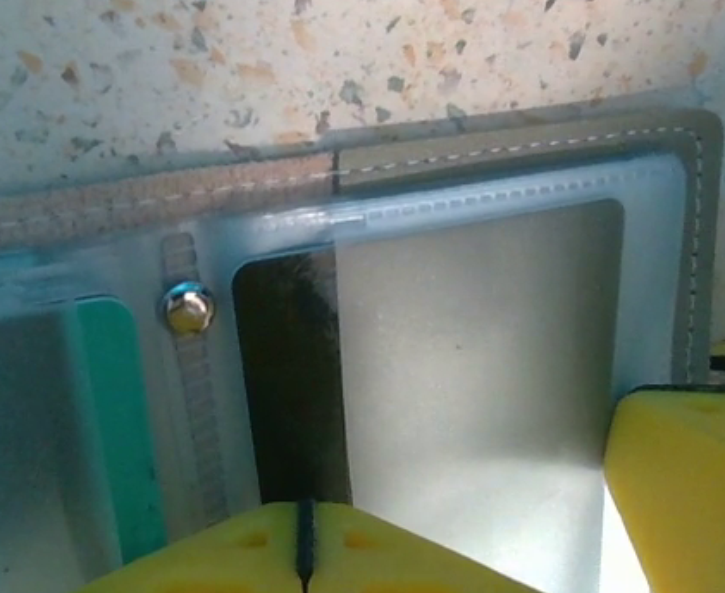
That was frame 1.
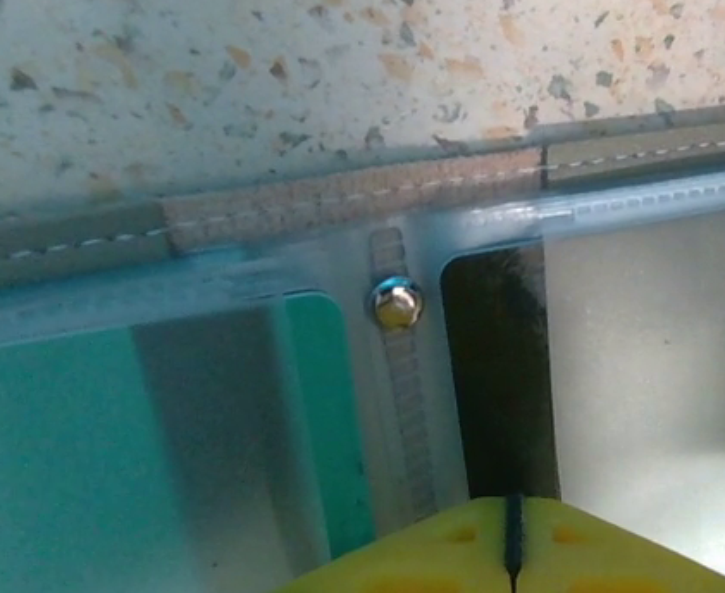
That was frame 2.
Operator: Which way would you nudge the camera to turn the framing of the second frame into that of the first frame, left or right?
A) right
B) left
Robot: A)
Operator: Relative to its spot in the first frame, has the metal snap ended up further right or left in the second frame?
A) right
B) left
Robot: A)
